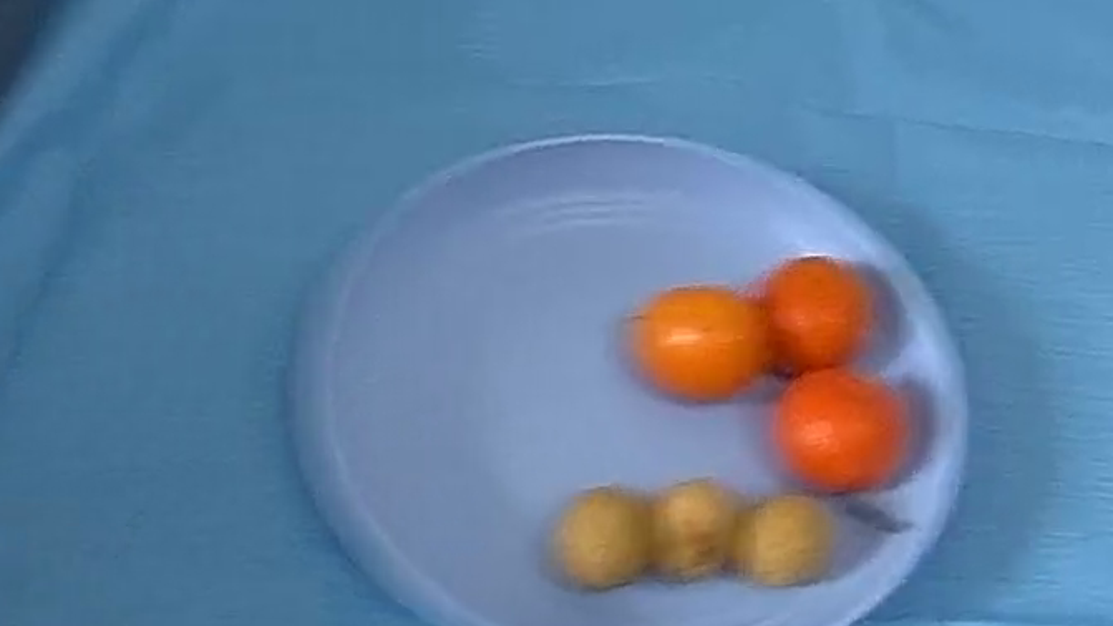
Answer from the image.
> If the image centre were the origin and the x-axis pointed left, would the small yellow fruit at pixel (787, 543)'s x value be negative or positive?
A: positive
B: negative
B
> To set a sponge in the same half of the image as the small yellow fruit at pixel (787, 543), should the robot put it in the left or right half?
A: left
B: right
B
